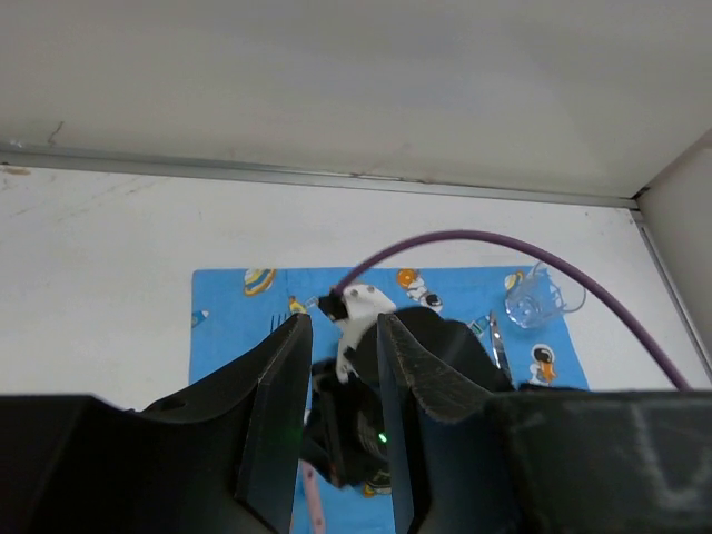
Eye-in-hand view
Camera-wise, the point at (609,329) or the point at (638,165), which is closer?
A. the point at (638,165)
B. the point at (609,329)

B

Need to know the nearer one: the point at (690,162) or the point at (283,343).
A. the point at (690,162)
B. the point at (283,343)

B

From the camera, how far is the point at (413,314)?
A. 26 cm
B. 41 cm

A

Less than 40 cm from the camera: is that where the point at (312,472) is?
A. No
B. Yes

A

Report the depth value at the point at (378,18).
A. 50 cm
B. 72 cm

A

